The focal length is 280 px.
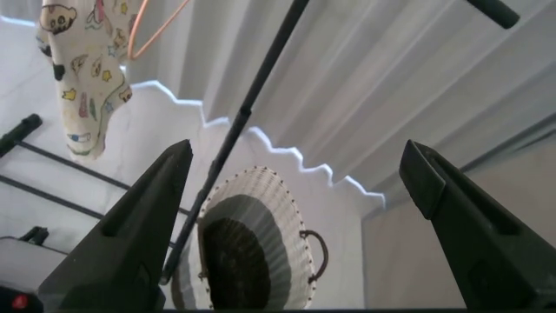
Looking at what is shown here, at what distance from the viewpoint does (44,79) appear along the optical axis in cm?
121.0

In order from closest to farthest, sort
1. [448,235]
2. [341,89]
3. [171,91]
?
[448,235]
[341,89]
[171,91]

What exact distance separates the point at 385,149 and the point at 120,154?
1199 mm

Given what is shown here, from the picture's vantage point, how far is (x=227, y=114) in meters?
1.437

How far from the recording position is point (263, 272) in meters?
1.020

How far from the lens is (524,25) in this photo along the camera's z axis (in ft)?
2.866

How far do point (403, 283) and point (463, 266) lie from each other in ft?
4.048

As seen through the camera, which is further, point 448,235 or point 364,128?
point 364,128

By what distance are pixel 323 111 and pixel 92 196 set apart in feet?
3.303

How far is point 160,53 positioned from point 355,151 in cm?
104.5

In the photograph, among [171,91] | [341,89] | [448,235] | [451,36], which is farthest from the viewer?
[171,91]

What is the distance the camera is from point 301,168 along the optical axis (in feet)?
5.071

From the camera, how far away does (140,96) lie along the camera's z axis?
1364mm

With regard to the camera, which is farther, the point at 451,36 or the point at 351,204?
the point at 351,204

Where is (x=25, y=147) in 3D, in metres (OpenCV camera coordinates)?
(-0.927, -0.027, 1.032)

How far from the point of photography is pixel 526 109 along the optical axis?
43.97 inches

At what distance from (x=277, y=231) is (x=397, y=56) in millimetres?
760

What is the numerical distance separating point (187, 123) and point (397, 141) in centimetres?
101.8

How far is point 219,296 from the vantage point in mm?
1031

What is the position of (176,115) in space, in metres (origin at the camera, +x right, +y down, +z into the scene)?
(-0.490, -0.198, 1.395)

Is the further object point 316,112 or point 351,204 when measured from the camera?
point 351,204

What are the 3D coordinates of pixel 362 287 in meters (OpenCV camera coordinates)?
(0.417, 0.631, 1.329)

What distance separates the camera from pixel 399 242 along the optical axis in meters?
1.284
